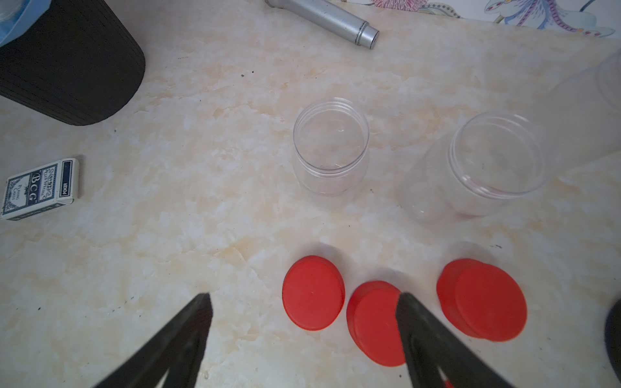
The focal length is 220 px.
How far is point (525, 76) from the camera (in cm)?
30.8
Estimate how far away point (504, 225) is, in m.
0.257
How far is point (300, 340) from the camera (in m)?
0.247
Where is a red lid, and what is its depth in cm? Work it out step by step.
Position in the image: (313, 286)
Opposite edges: (282, 293), (344, 293)
Span in the image = 344 − 282 = 62 px
Physical span ≈ 6.6 cm
Distance from the camera = focal length × physical span / span in the image = 220 × 6.6 / 62 = 23.4 cm
